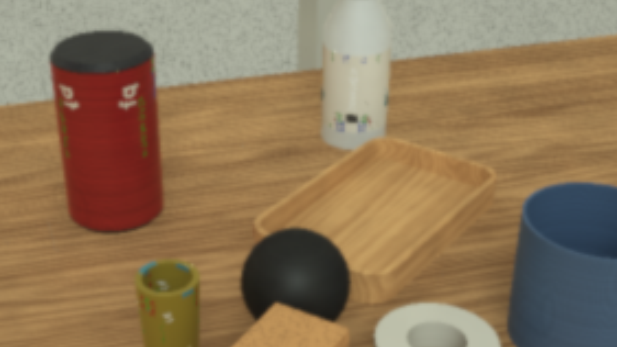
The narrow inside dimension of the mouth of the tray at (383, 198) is 93 mm.
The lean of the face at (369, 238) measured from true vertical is 90°.
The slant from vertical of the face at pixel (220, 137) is 90°.
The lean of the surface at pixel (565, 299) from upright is 1°.
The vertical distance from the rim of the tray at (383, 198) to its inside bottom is 17 mm.
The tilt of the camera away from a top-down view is 61°.
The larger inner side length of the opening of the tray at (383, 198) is 158 mm.
